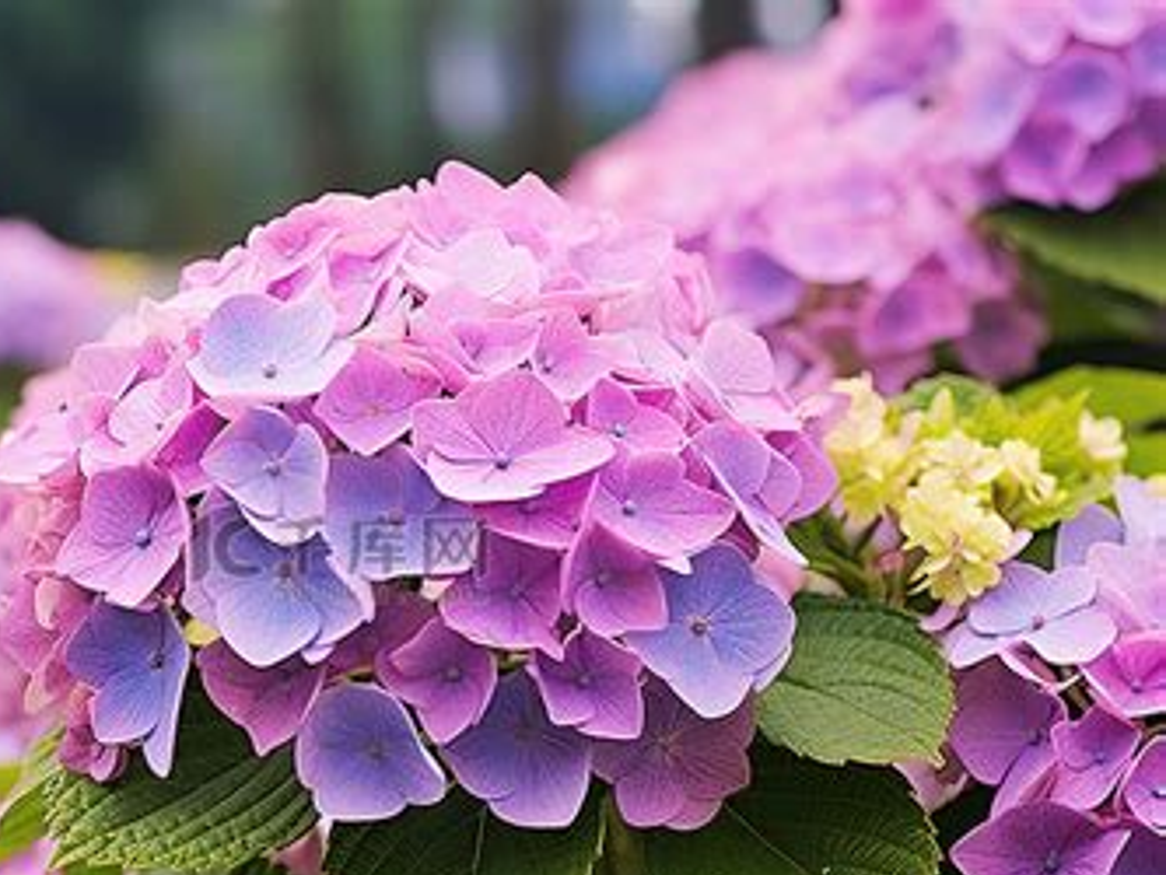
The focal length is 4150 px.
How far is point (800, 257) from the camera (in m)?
1.16
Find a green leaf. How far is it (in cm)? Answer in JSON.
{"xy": [803, 866], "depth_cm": 84.0}
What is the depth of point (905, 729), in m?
0.83
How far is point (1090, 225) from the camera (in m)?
1.16
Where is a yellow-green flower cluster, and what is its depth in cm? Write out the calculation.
Location: (968, 474)
Endpoints: (838, 474), (1118, 470)
Apparent span = √((1118 − 838)² + (474 − 470)²) = 280 px
Actual span ≈ 6.1 cm
Depth = focal length × actual span / apparent span = 4150 × 6.1 / 280 = 90.4 cm
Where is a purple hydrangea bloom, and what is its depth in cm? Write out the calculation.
Location: (502, 442)
Endpoints: (414, 439), (611, 449)
Apparent span = √((611 − 414)² + (449 − 439)²) = 197 px
Actual span ≈ 3.9 cm
Depth = focal length × actual span / apparent span = 4150 × 3.9 / 197 = 82.2 cm
